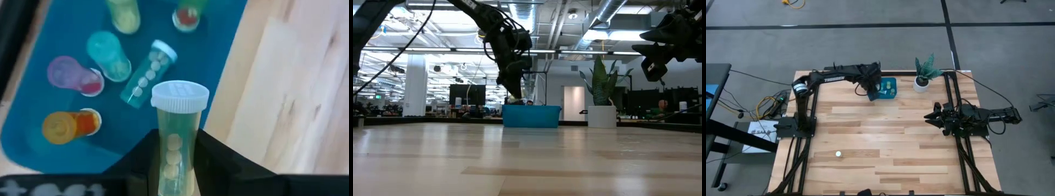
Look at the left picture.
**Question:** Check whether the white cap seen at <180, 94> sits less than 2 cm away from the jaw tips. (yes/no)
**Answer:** No

